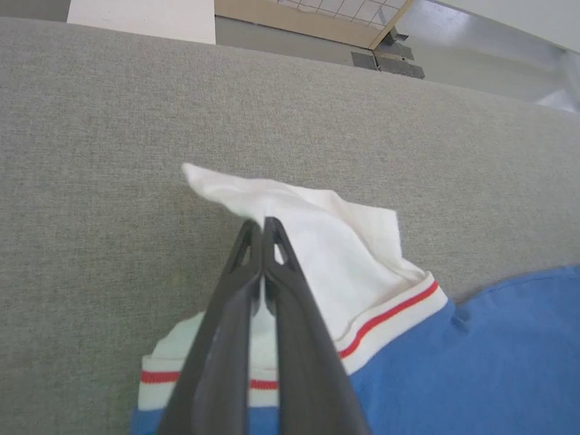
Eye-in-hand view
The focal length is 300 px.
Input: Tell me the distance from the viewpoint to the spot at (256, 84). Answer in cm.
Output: 19.7 centimeters
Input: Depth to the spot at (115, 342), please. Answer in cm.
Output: 12.2 centimeters
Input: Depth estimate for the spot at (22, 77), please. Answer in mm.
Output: 137 millimeters
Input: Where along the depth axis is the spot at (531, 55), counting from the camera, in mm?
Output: 1172 millimeters
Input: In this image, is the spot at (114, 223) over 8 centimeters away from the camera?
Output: yes
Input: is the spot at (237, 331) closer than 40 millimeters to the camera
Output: no
